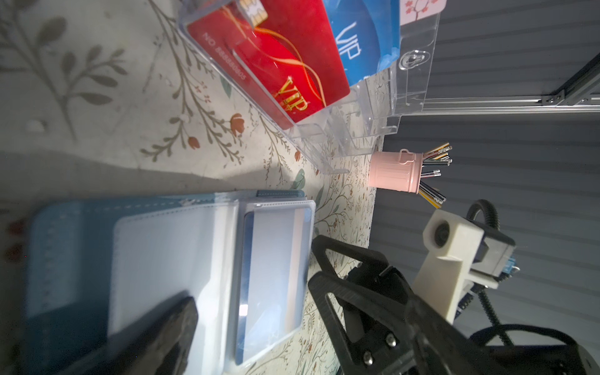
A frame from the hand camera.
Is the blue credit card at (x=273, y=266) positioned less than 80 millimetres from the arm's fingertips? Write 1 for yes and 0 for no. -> 1
